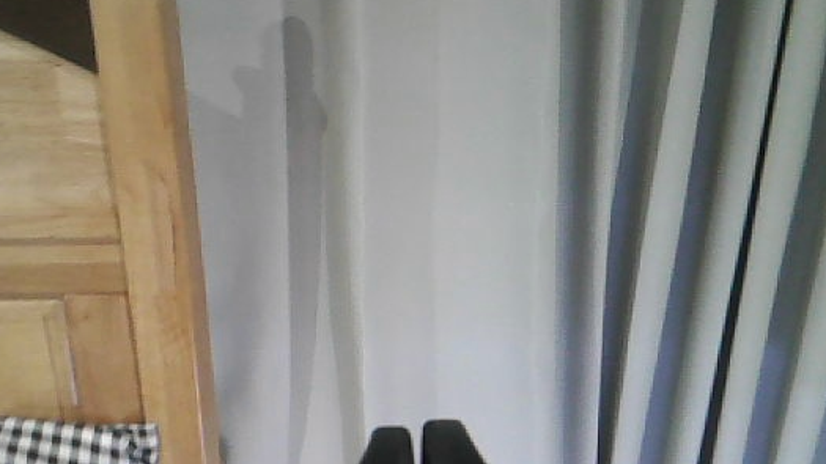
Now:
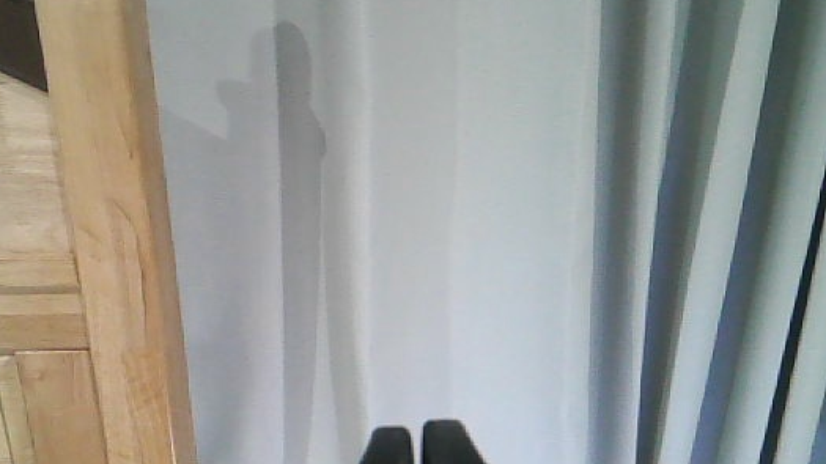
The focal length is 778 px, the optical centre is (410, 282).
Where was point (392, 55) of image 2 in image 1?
[384, 45]
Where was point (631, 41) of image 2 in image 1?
[590, 35]
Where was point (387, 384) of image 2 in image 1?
[380, 329]
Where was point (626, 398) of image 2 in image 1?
[590, 350]
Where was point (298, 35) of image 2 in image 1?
[303, 28]
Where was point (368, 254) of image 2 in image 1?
[364, 215]
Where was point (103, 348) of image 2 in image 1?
[138, 292]
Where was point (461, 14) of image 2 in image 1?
[443, 11]
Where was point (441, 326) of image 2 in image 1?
[426, 281]
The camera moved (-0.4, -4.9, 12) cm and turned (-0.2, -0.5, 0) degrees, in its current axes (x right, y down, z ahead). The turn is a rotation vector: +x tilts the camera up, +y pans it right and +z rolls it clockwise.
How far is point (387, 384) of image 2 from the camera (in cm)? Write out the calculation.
In image 1: (380, 329)
Lens distortion: small
With the camera's turn undone = (380, 329) rotated by (0.2, 0.5, 0) degrees = (387, 326)
Parallax in y = 326 − 384 = -58 px
Pixels from centre = 326 − 282 = 44 px
Depth = (focal length × move down − pixels from centre × move ahead) ÷ parallax = (778 × (-4.9) − 44 × 12) ÷ (-58) = (-3812.2 − 528) ÷ (-58) = -4340.2 ÷ (-58) = 74.8 cm
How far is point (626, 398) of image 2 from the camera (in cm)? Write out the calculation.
In image 1: (590, 350)
Lens distortion: small
With the camera's turn undone = (590, 350) rotated by (0.2, 0.5, 0) degrees = (597, 347)
Parallax in y = 347 − 398 = -51 px
Pixels from centre = 347 − 282 = 65 px
Depth = (focal length × move down − pixels from centre × move ahead) ÷ parallax = (778 × (-4.9) − 65 × 12) ÷ (-51) = (-3812.2 − 780) ÷ (-51) = -4592.2 ÷ (-51) = 90.0 cm
